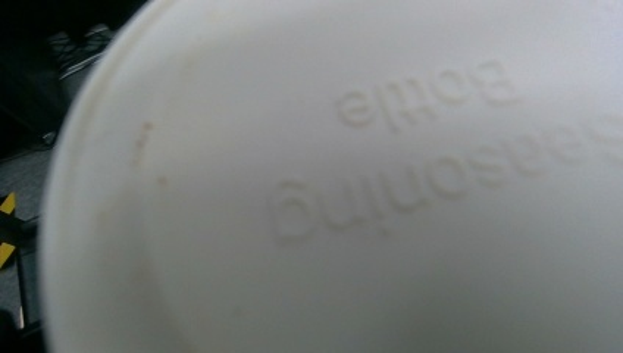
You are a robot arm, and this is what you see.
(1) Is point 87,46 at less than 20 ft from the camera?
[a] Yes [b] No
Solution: a
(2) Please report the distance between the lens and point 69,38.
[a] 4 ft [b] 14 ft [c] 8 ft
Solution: c
